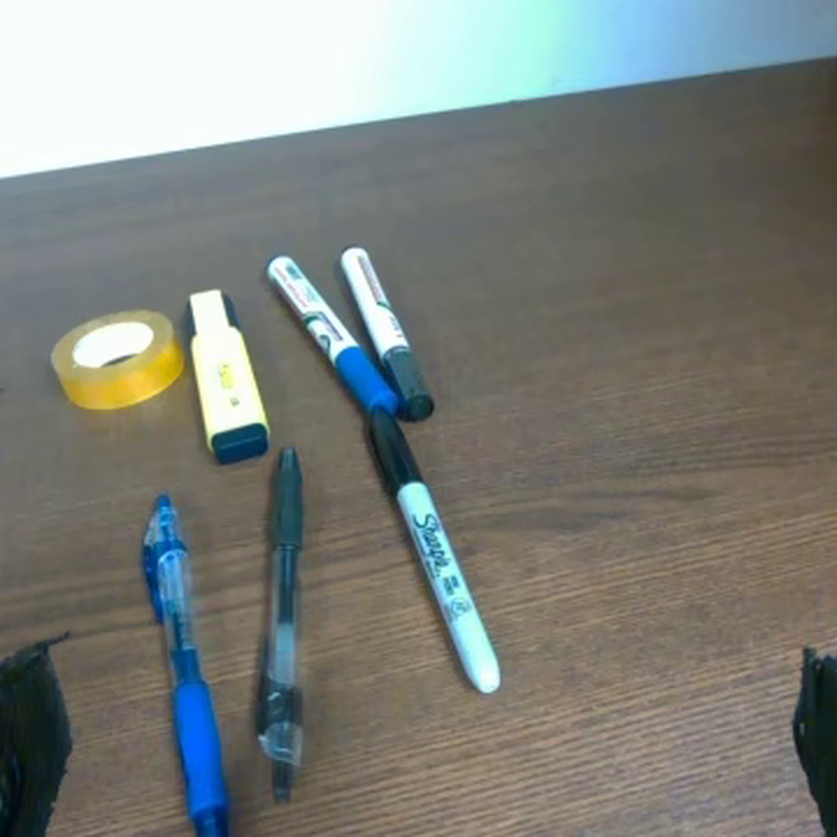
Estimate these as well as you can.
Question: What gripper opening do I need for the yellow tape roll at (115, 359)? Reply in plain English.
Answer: Side to side, the width of the yellow tape roll at (115, 359) is about 2.0 in.

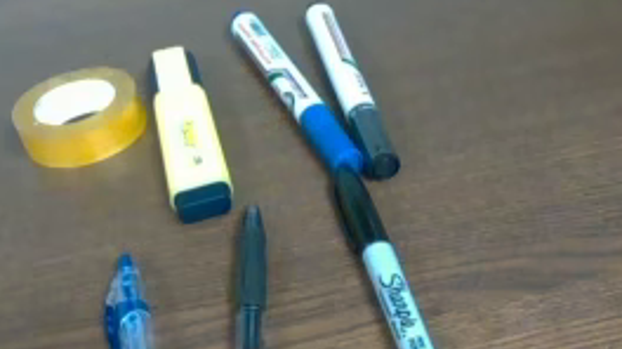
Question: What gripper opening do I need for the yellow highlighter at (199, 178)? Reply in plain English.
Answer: Side to side, the width of the yellow highlighter at (199, 178) is about 1.0 in.

